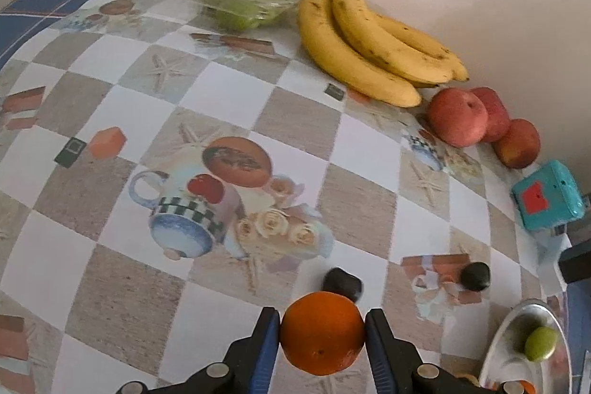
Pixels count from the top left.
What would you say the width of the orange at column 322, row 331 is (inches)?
roughly 1.4 in

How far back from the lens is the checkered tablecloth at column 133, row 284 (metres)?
The checkered tablecloth at column 133, row 284 sits about 0.148 m away.

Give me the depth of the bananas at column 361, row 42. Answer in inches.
Looks like 9.6 in.

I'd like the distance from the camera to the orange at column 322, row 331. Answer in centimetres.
The orange at column 322, row 331 sits about 10.9 cm away.

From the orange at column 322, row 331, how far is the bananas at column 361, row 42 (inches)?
10.7 in

